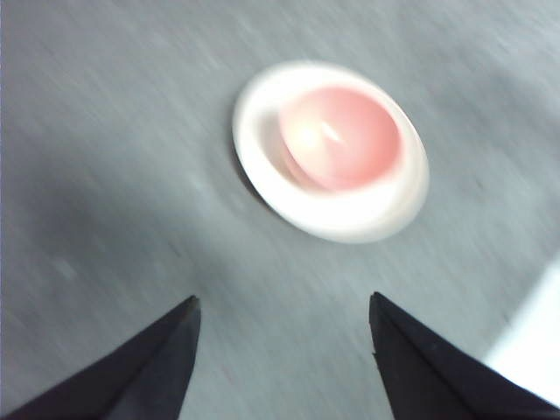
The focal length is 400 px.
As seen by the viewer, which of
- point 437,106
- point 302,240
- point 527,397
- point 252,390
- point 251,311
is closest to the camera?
point 527,397

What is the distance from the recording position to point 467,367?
0.080m

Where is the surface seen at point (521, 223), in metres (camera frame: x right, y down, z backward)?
(0.269, 0.015, -0.458)

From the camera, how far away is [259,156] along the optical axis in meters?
0.384

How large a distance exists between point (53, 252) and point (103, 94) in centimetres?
15.7

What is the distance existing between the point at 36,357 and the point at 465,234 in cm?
40.2

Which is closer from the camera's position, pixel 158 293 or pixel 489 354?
pixel 158 293

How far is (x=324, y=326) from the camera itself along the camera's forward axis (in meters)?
0.343

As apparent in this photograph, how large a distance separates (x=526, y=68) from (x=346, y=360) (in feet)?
1.683

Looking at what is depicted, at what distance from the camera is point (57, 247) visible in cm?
30.7

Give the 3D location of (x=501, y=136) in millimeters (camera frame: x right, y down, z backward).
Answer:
(274, -95, -509)

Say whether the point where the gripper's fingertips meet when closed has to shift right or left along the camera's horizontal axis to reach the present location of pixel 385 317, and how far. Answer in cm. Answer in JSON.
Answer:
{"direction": "right", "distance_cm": 2.5}

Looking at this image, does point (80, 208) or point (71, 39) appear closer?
point (80, 208)

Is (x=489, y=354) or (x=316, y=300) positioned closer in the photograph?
(x=316, y=300)

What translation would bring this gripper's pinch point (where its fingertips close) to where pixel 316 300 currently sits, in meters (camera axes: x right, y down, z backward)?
(0.025, 0.050, -0.228)

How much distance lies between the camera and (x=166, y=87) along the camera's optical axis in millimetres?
396

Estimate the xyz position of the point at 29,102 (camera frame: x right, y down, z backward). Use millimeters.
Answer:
(-226, -95, -350)

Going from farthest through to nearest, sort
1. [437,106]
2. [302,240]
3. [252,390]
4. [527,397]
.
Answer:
[437,106] → [302,240] → [252,390] → [527,397]

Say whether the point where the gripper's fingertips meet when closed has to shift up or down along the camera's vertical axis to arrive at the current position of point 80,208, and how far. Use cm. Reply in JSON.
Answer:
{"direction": "up", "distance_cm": 3.1}

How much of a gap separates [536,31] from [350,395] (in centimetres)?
63.7

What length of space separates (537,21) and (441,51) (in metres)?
0.243

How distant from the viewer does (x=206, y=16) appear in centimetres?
45.1

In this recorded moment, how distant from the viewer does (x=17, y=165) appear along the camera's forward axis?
325mm

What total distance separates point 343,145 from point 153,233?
0.694ft

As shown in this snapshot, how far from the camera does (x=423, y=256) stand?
15.84 inches

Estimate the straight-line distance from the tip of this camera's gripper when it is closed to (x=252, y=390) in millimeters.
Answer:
215

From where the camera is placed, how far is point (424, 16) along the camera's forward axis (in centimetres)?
56.6
